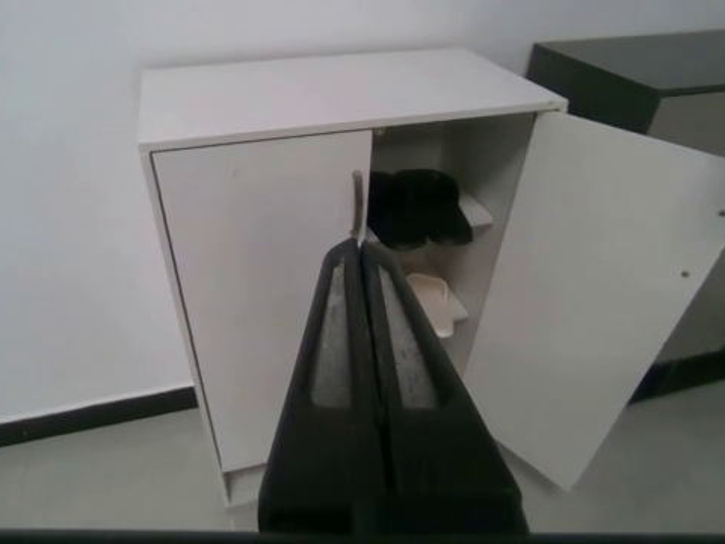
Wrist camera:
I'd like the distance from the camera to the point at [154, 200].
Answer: 556 millimetres
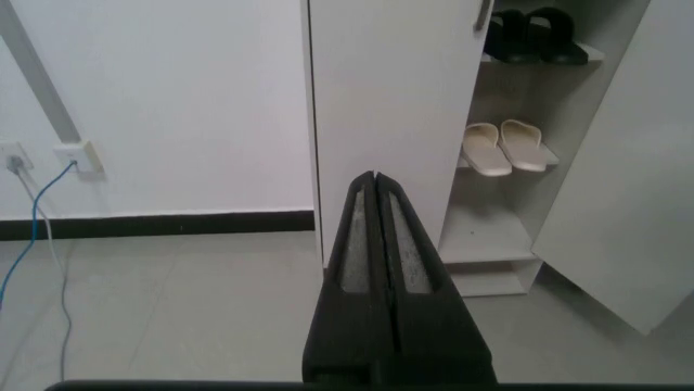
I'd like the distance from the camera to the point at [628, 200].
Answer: 673 millimetres
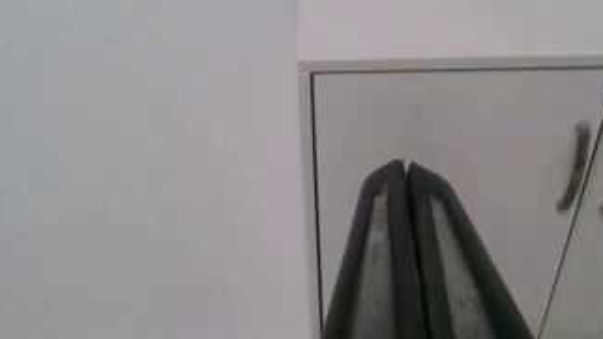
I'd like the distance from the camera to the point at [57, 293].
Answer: 1124 millimetres
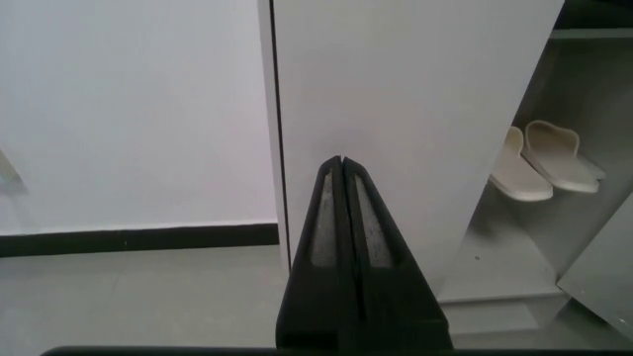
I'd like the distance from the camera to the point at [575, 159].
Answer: 549 millimetres
